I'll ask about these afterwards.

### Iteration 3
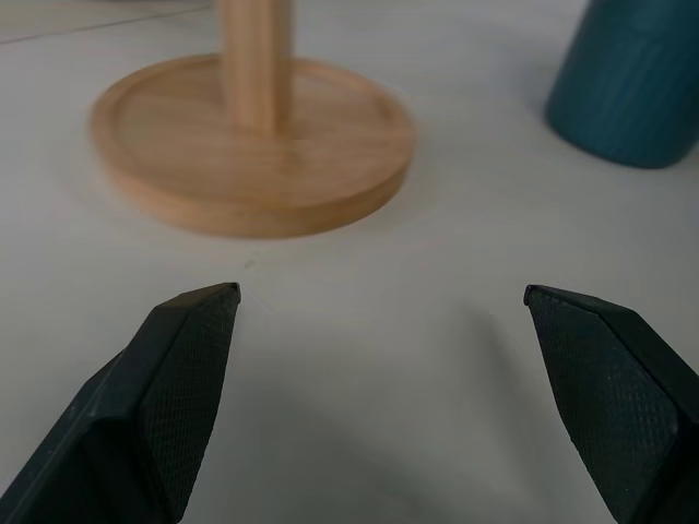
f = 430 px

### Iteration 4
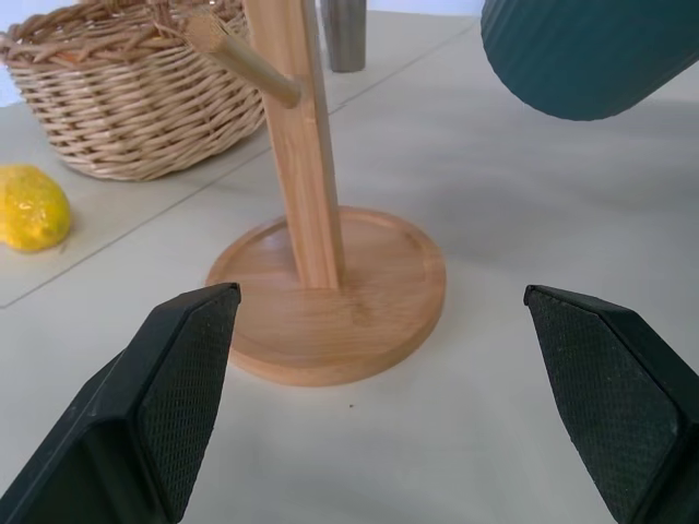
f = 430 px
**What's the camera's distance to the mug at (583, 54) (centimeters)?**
13.9cm

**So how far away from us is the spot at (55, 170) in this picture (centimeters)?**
37.8cm

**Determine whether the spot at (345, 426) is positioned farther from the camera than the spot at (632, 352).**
yes

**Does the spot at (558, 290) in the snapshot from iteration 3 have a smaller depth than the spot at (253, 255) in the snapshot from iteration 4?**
yes

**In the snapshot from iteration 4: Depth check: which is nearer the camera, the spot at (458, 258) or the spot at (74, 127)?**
the spot at (458, 258)

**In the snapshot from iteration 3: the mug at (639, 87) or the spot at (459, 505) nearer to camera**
the spot at (459, 505)

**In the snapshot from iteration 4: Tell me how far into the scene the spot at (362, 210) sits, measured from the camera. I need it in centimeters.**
27.0cm

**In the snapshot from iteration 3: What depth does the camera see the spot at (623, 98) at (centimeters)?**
18.6cm

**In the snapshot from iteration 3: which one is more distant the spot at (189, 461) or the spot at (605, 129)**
the spot at (605, 129)

